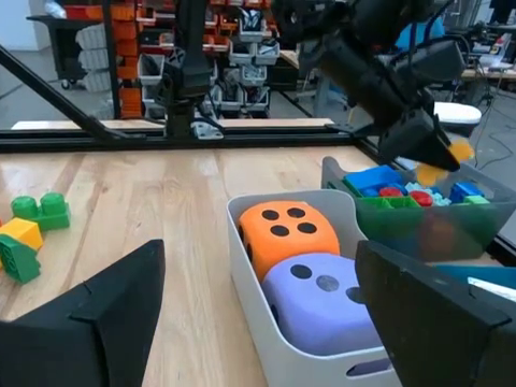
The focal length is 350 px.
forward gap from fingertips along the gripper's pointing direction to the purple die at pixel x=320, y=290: 10.9 cm
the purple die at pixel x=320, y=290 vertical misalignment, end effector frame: down by 9.2 cm
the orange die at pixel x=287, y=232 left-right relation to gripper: right
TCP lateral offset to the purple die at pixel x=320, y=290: right by 5.3 cm
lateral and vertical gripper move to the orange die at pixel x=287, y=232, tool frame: right by 3.9 cm, down by 8.1 cm
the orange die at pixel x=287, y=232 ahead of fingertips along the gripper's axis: 17.7 cm
